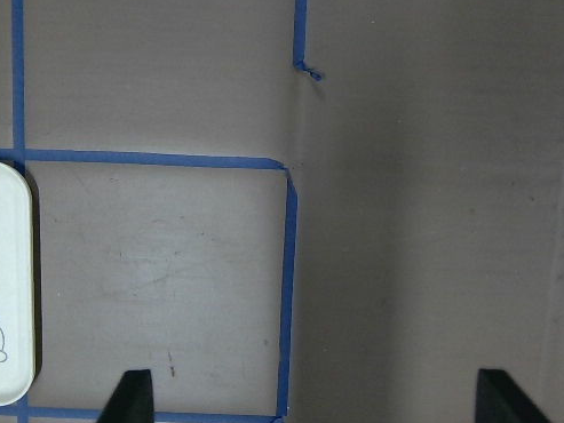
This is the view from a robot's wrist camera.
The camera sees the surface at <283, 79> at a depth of 45.2 centimetres.
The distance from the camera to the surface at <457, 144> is 46.2 centimetres.
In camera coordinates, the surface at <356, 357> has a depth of 49.3 centimetres.
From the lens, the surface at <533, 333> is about 49.0 centimetres away.
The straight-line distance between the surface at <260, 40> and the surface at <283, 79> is 3.8 centimetres.
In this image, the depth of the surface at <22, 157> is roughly 46.1 centimetres.
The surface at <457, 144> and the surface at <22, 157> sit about 38.0 centimetres from each other.
